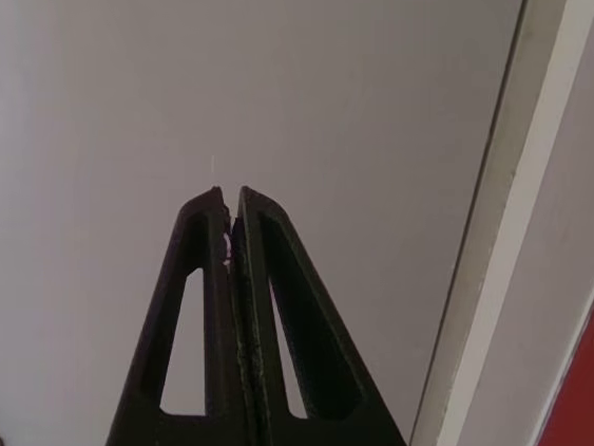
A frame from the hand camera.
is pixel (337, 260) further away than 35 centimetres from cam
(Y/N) Y
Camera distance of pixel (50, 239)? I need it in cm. Roughly 63.5 centimetres
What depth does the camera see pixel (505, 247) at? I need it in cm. Roughly 69.8 centimetres
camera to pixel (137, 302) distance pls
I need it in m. Roughly 0.697 metres
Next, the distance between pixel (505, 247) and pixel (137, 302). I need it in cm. Roughly 36.5 centimetres
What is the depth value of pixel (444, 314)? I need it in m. Roughly 0.767 metres
